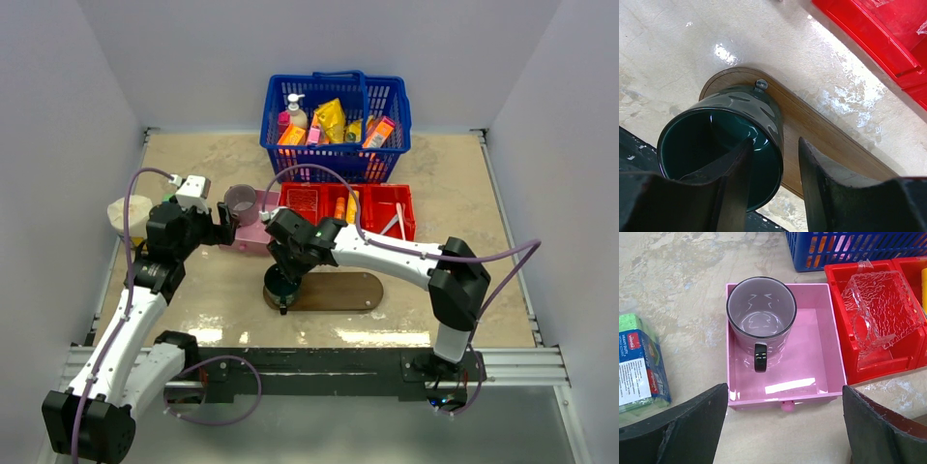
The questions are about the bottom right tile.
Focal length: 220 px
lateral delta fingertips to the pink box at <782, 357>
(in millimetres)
Left by 14 millimetres
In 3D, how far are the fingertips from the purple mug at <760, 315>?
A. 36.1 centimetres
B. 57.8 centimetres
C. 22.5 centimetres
C
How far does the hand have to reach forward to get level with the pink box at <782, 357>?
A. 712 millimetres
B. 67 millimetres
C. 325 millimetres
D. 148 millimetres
D
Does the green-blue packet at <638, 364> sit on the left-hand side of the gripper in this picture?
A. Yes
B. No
A
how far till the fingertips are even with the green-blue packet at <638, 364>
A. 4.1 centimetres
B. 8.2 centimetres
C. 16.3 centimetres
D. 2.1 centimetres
B
